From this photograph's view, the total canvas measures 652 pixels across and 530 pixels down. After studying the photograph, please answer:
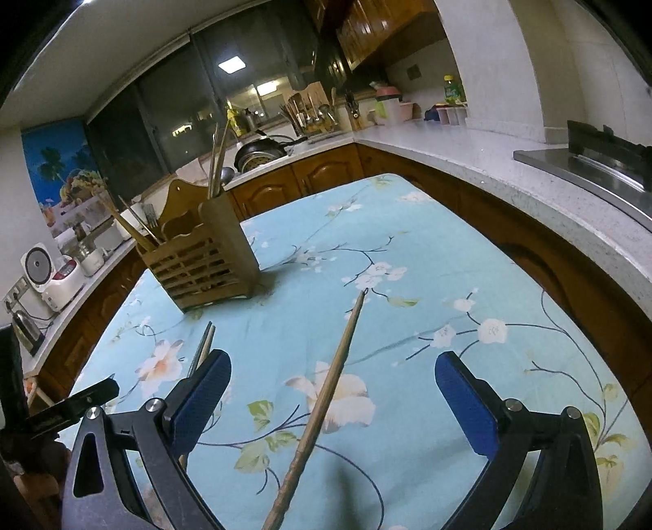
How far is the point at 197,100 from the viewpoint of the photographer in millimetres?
1401

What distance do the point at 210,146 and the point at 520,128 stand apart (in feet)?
6.54

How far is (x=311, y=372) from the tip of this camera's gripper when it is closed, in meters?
0.08

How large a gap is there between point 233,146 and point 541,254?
1.84 m

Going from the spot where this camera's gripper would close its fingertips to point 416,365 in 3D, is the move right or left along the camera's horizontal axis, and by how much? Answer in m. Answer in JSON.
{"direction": "right", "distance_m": 0.062}

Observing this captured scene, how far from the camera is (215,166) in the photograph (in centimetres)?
27.0

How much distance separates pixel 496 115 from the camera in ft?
1.59

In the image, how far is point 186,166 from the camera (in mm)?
1534

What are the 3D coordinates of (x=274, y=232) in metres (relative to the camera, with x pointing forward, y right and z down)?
(0.474, -0.110, -0.092)

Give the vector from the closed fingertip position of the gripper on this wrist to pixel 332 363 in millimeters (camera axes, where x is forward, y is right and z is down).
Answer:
(69, 0, 32)

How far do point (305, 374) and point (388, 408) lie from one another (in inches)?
3.00

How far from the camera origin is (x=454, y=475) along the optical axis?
9.9 cm

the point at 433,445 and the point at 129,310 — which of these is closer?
the point at 433,445

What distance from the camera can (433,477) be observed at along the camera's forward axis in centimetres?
10.3

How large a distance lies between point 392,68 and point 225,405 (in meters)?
2.06

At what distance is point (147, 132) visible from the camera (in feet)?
4.73

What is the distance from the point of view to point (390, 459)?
0.12 m

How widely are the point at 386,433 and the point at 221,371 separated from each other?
0.361 feet

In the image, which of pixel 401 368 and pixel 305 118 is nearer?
pixel 401 368

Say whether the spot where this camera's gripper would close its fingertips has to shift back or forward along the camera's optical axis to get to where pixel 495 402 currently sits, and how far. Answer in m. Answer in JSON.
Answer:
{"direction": "back", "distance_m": 0.065}

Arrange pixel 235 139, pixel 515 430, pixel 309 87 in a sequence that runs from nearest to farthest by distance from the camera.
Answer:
pixel 515 430
pixel 309 87
pixel 235 139

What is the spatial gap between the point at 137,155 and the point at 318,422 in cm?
249.0

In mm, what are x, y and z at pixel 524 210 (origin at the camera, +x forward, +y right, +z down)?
(227, 232, -83)

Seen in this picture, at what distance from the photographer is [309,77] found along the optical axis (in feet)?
4.67

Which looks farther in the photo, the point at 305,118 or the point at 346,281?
the point at 305,118

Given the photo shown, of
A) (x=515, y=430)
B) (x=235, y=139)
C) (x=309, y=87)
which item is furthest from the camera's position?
(x=235, y=139)

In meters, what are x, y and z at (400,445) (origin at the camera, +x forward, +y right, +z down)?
(0.128, 0.043, 0.103)
